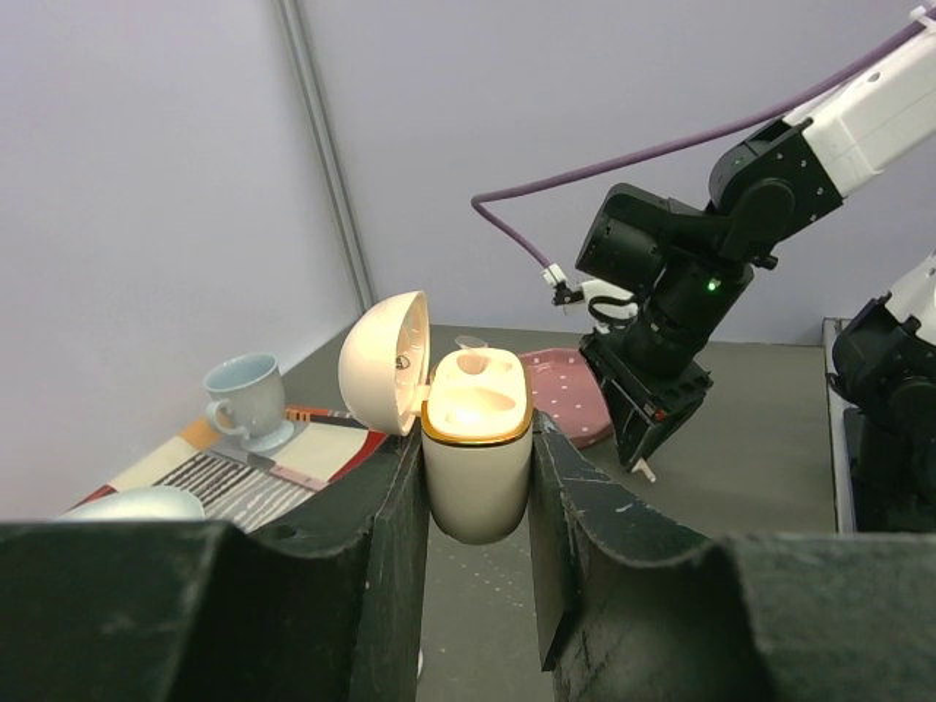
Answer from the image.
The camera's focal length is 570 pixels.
The range from the camera to the open charging case seen at (476, 430) is 4.3 in.
